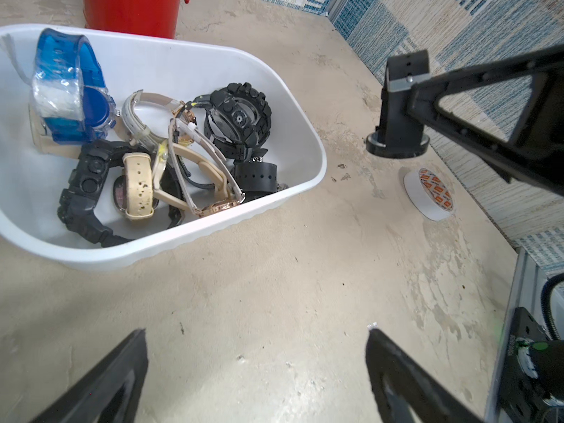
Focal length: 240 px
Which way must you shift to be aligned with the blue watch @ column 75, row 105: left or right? Looks like left.
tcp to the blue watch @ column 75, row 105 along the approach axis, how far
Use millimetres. Around 83mm forward.
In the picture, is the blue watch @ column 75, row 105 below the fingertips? No.
